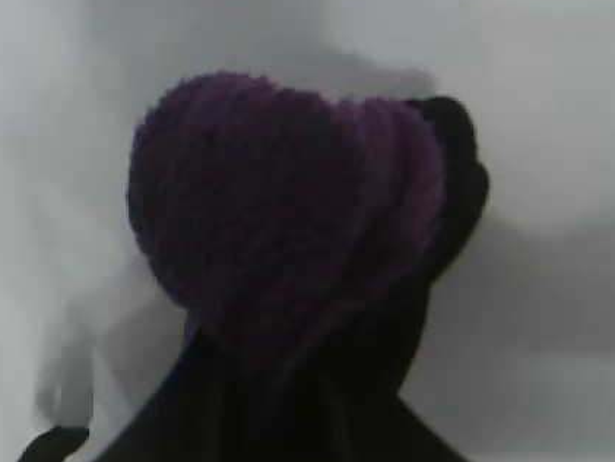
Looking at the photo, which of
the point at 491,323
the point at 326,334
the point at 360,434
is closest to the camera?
the point at 360,434

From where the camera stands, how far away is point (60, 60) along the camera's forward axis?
0.550 ft

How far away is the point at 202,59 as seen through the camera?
15.5 cm

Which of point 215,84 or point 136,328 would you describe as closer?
point 215,84

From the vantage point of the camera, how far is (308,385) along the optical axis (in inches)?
3.98

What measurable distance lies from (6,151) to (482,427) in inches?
4.82

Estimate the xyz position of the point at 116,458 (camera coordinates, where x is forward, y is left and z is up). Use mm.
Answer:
(79, 20, -24)

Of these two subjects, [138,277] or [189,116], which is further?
[138,277]

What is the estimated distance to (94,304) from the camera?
0.172 m

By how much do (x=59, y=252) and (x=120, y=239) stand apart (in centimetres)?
1.8

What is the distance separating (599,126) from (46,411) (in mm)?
137

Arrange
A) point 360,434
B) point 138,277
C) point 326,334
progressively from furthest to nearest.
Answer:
point 138,277 > point 326,334 > point 360,434

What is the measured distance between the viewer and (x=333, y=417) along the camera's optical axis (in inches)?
3.49

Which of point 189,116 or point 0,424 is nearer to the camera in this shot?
point 189,116

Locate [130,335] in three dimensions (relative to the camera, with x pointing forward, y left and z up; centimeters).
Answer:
(16.9, 4.0, -2.4)

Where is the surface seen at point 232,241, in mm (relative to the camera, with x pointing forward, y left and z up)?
(111, 11, -2)

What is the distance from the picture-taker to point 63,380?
17.7 centimetres

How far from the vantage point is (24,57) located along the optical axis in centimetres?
17.1

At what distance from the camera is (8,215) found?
0.584ft

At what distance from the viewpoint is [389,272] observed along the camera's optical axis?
0.114m

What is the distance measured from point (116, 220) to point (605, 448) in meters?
0.106

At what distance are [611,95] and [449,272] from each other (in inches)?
1.62

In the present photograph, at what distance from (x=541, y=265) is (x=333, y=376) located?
0.181ft
